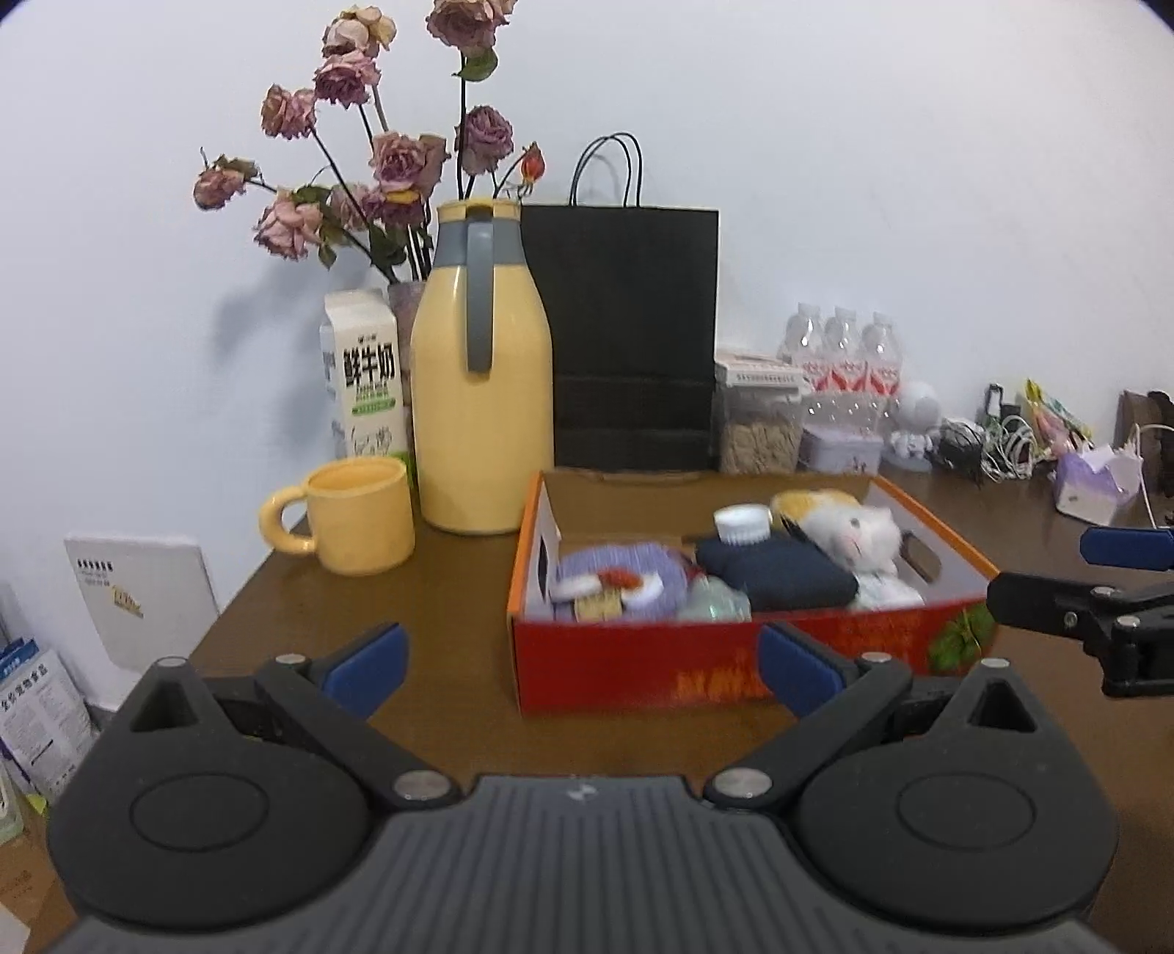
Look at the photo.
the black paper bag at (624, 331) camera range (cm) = 60.7
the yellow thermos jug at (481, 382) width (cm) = 13.2
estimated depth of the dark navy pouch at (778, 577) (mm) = 311
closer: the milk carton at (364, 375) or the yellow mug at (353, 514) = yellow mug
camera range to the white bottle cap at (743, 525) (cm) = 36.8
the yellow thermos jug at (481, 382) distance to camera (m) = 0.467
